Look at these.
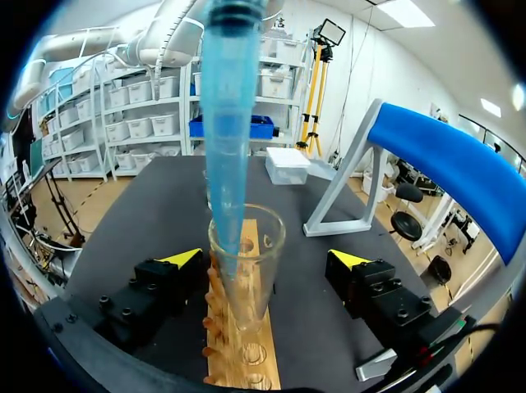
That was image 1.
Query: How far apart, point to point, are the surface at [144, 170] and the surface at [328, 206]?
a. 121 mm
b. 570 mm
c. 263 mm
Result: b
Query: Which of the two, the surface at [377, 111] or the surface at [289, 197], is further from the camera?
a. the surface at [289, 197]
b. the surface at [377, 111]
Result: a
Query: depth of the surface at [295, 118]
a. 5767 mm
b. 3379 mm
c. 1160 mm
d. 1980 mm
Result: d
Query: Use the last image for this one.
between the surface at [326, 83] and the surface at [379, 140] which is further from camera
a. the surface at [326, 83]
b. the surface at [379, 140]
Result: a
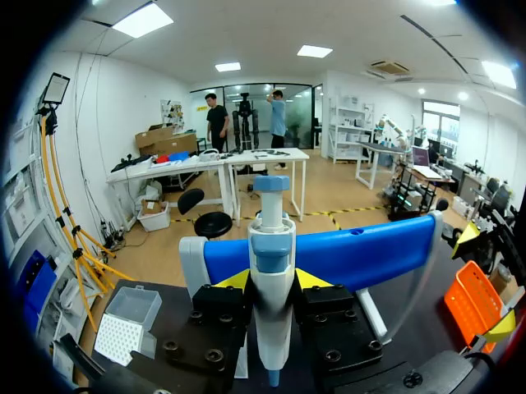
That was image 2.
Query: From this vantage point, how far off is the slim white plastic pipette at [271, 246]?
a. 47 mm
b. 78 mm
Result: b
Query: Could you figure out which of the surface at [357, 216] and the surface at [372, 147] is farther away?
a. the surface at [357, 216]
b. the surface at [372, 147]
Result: b
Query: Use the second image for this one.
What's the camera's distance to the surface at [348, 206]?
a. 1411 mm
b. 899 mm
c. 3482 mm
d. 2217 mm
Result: d
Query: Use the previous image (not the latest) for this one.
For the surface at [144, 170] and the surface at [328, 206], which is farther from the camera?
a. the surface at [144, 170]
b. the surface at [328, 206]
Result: a
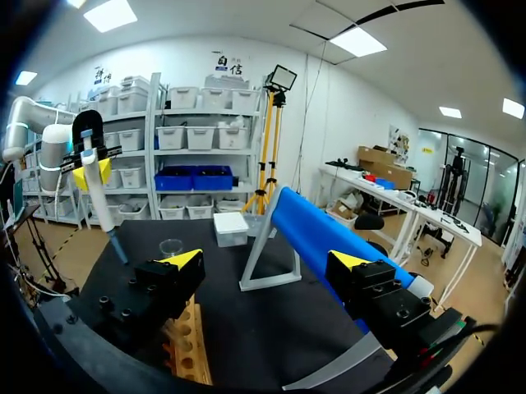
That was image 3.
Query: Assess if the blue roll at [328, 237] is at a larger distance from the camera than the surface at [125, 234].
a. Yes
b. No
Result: b
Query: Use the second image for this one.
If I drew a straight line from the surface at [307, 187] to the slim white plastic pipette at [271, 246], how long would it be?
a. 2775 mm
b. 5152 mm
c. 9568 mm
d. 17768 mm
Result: a
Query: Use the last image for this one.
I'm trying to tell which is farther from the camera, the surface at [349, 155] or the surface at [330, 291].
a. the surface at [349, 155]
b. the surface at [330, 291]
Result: a
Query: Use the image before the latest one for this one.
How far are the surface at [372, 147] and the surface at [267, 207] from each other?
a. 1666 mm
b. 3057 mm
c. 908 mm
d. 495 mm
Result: b
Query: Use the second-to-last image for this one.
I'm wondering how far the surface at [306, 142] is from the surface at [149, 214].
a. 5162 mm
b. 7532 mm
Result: a
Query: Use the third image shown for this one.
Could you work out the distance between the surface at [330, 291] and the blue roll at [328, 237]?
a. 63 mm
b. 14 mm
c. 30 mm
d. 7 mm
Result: a
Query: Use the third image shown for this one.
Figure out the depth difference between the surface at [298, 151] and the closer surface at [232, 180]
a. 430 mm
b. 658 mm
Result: b
